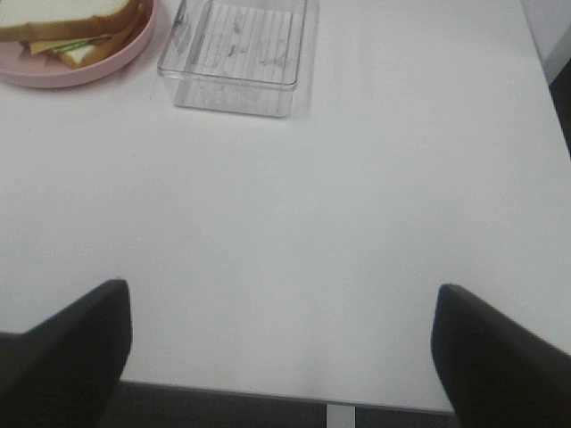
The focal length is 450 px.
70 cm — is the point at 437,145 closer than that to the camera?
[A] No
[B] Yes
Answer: B
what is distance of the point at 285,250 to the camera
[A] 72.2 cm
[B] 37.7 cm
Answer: B
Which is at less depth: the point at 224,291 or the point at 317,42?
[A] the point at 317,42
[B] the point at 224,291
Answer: B
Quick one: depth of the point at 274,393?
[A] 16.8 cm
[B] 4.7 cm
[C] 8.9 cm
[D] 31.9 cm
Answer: D
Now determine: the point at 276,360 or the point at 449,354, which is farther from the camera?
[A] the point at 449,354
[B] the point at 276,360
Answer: B
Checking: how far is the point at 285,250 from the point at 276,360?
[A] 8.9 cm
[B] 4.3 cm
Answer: A
